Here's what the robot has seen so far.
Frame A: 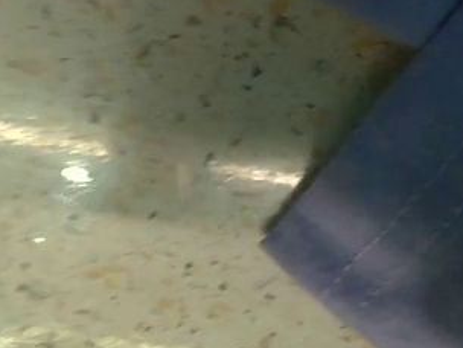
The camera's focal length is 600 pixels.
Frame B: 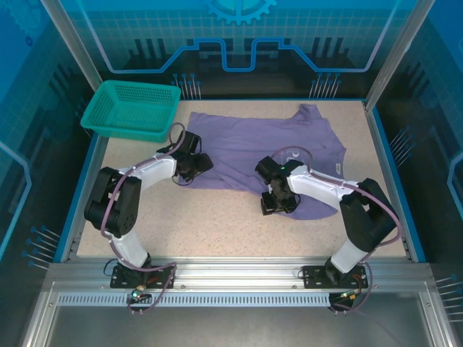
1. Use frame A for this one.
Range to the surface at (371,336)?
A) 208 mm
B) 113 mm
B)
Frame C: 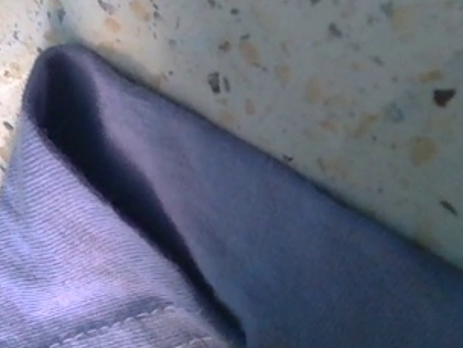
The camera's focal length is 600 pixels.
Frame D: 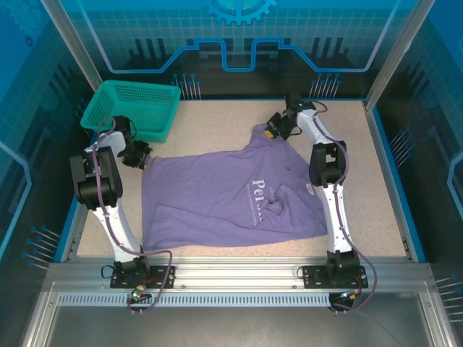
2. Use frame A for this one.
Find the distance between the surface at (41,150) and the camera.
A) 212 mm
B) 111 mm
B)
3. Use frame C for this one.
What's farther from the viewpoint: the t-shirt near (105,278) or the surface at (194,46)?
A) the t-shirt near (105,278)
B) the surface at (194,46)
A)
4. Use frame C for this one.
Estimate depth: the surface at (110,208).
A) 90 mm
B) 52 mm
A)
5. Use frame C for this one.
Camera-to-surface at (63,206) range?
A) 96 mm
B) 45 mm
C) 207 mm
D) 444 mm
A)
